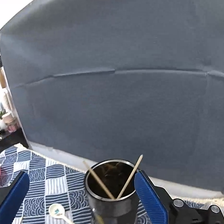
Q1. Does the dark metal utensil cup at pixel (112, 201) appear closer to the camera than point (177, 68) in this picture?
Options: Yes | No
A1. Yes

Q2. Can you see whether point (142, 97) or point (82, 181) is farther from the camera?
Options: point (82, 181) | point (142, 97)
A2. point (82, 181)

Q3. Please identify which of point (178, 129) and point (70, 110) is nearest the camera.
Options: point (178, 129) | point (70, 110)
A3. point (178, 129)

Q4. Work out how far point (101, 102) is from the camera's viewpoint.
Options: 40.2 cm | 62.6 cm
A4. 40.2 cm

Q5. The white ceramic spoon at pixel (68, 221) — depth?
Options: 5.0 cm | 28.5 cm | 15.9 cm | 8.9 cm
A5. 28.5 cm

